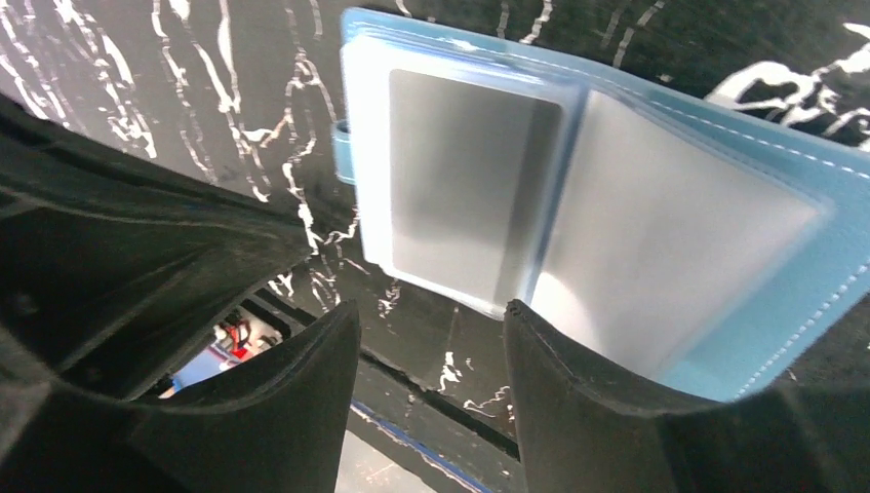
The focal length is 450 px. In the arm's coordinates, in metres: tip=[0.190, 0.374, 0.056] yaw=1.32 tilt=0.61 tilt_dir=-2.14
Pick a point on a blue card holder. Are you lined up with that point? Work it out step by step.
Blue card holder: at (569, 190)
Spot straight below the gripper: (470, 262)
Error right in the image ≈ 0.029 m
Error up in the image ≈ 0.037 m
Image right, in the arm's axes = (cos(yaw), sin(yaw)) = (cos(1.32), sin(1.32)) = (0.248, 0.969)
Image up, in the arm's axes = (-sin(yaw), cos(yaw)) = (-0.969, 0.248)
Move = error right × image right + error up × image up = 0.029 × (0.248, 0.969) + 0.037 × (-0.969, 0.248) = (-0.029, 0.037) m
New position = tip + move = (0.190, 0.374) + (-0.029, 0.037) = (0.161, 0.411) m
Distance to move = √((-0.029)² + 0.037²) = 0.047 m
Lined up (within 0.02 m)? 0.047 ≥ 0.02, so no
